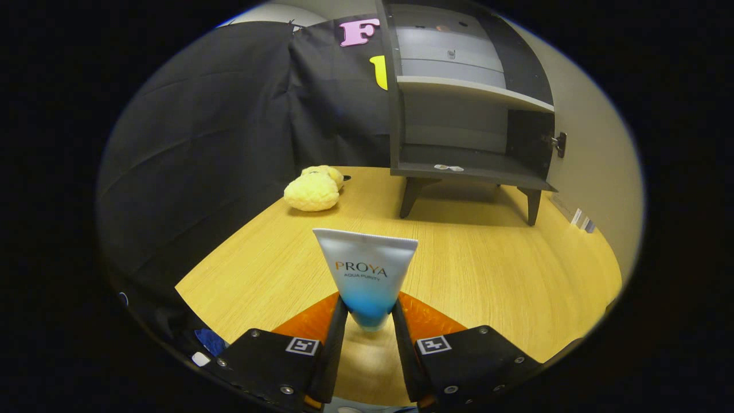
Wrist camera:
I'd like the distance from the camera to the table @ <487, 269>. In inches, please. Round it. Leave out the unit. 10
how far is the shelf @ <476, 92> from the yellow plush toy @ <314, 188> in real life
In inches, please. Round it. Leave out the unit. 16
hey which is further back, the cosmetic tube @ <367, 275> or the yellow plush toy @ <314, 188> yellow plush toy
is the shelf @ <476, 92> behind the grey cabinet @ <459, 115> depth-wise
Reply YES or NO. NO.
